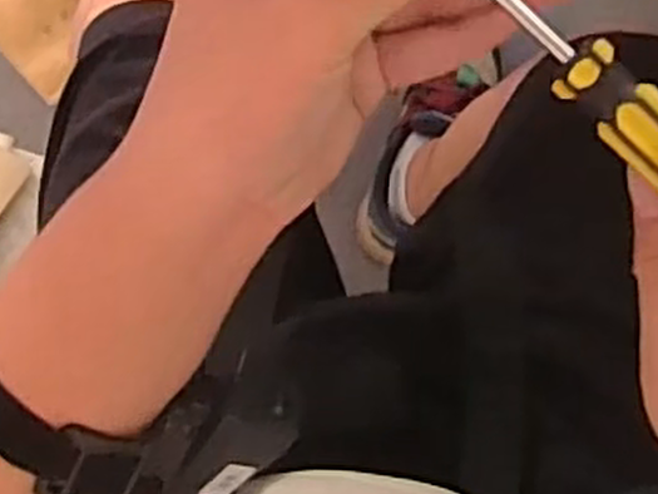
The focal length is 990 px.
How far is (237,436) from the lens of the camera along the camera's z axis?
0.342 m

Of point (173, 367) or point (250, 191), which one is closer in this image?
point (250, 191)

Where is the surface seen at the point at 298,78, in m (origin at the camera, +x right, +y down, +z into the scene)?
(-0.008, -0.045, 0.265)

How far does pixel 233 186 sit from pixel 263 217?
0.92 inches

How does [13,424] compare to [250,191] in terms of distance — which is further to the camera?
[13,424]

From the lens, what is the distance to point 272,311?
0.528 m

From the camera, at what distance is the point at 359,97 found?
1.037ft

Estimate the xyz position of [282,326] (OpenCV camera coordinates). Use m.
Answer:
(-0.024, 0.041, 0.524)

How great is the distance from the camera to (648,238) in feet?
0.981

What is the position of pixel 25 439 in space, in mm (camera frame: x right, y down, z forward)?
(-97, 61, 322)

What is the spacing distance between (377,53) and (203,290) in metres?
0.093

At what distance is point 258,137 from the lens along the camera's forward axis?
27.0cm

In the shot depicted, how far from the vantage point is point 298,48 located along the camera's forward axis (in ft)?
0.854

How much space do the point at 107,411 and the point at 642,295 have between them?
0.557 feet

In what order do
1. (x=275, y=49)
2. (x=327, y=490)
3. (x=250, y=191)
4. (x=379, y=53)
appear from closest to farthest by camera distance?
(x=275, y=49)
(x=250, y=191)
(x=379, y=53)
(x=327, y=490)

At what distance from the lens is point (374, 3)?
266 mm

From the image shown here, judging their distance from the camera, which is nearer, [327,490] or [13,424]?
[13,424]

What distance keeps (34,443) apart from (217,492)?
0.074 meters

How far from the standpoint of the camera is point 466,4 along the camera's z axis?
0.308 m

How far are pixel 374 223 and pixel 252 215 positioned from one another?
0.730 m

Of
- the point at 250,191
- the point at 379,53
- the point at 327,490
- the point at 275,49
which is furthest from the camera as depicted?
the point at 327,490

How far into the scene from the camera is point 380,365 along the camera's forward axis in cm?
52.8

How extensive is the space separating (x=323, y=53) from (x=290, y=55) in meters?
0.011
